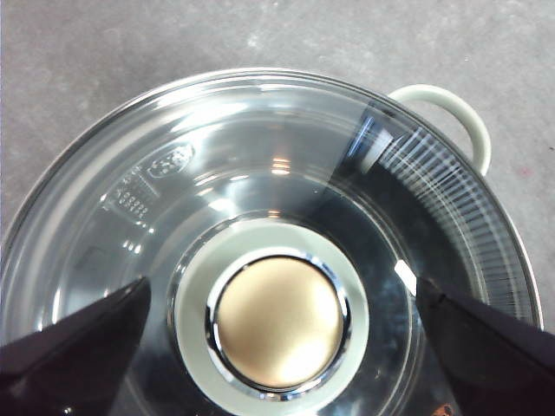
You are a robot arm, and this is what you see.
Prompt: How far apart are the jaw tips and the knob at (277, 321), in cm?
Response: Approx. 1.0cm.

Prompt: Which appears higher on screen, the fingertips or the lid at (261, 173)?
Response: The lid at (261, 173).

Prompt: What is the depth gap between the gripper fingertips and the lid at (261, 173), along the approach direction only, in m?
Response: Approx. 0.107m.

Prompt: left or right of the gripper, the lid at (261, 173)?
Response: Left.

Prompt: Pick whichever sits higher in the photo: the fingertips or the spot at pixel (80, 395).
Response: The fingertips.

